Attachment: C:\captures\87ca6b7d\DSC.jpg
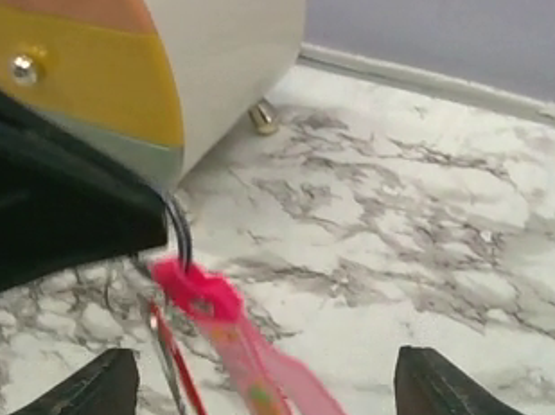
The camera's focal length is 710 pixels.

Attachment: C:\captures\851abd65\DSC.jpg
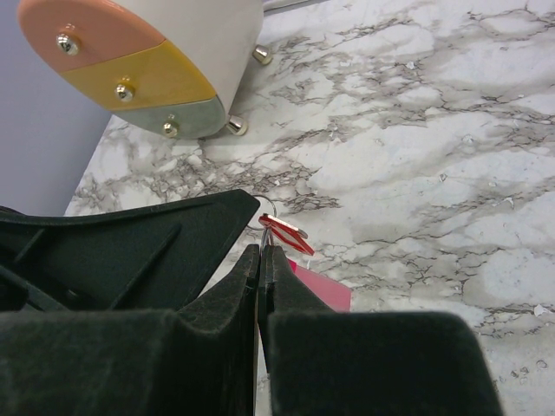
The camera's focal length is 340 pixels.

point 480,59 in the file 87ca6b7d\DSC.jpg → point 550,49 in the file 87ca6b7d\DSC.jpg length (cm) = 6.4
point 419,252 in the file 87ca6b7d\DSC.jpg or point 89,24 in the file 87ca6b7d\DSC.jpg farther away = point 419,252 in the file 87ca6b7d\DSC.jpg
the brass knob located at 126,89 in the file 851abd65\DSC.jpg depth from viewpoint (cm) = 40.3
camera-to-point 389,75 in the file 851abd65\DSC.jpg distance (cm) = 40.0
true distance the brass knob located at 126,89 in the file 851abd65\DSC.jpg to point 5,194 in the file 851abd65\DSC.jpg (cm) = 38.5
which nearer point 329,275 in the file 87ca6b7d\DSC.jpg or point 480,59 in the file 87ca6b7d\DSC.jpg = point 329,275 in the file 87ca6b7d\DSC.jpg
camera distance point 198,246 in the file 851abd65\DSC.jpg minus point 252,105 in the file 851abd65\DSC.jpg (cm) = -35.4
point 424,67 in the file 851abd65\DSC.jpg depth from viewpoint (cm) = 38.1
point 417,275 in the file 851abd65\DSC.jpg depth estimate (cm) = 30.2
